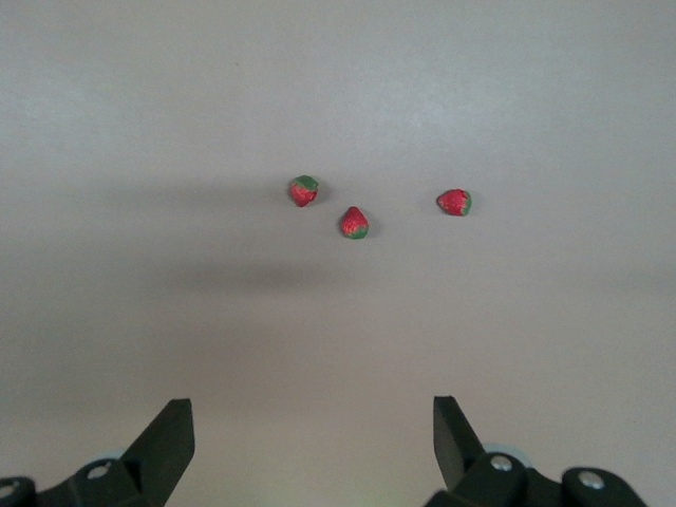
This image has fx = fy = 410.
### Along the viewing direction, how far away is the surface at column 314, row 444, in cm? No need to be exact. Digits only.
58

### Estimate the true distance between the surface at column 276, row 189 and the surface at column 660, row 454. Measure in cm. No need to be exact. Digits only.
64

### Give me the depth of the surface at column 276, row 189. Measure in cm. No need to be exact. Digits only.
49

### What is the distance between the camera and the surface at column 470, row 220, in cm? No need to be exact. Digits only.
49

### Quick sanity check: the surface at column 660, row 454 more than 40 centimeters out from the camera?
yep

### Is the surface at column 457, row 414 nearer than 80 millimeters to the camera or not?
nope

